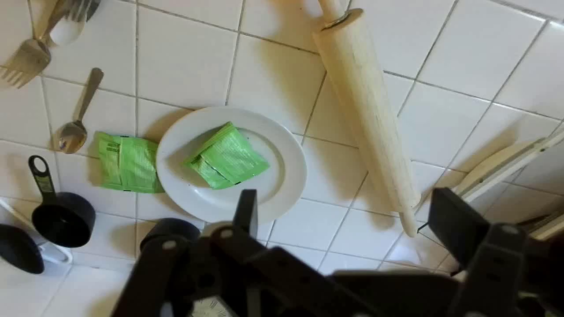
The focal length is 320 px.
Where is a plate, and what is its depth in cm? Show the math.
Pixel: (273, 191)
Opposite edges: (156, 162), (305, 166)
Apparent size = sqrt((305 - 156)**2 + (166 - 162)**2) = 149 px
Physical size ~ 20.7 cm
Distance from the camera = focal length * physical size / apparent size = 320 * 20.7 / 149 = 44.5 cm
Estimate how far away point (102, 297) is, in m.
0.606
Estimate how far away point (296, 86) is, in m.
0.404
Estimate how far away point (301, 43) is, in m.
0.375
